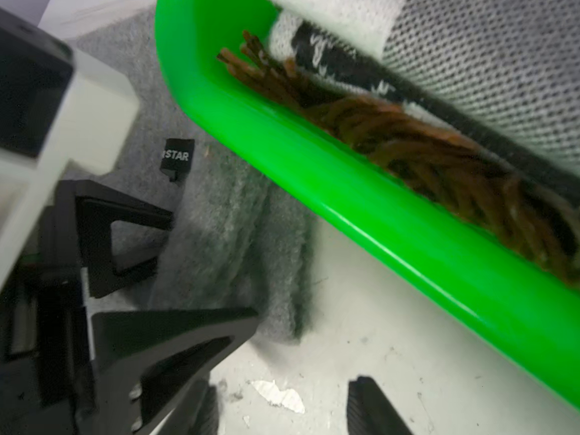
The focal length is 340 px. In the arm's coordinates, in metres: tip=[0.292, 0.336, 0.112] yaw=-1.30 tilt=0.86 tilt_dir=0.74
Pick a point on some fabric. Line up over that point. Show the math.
Fabric: pixel (239, 220)
Going straight down, the gripper lands at: (365, 361)
Gap right in the image ~ -0.061 m
Gap up in the image ~ 0.070 m
Image right, in the arm's axes = (cos(yaw), sin(yaw)) = (cos(-1.30), sin(-1.30)) = (0.267, -0.964)
Image up, in the arm's axes = (-sin(yaw), cos(yaw)) = (0.964, 0.267)
Move = gap right * image right + gap up * image up = -0.061 * (0.267, -0.964) + 0.070 * (0.964, 0.267) = (0.051, 0.077) m
Target = tip + move = (0.292, 0.336) + (0.051, 0.077) = (0.343, 0.413) m
Distance to move = sqrt(0.051**2 + 0.077**2) = 0.092 m
Already lined up (within 0.02 m)? 0.092 >= 0.02, so no
